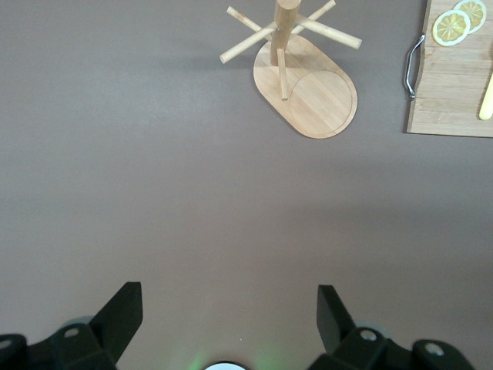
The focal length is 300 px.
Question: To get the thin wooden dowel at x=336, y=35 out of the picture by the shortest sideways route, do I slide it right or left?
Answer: right

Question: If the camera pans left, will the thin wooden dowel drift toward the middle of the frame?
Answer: no

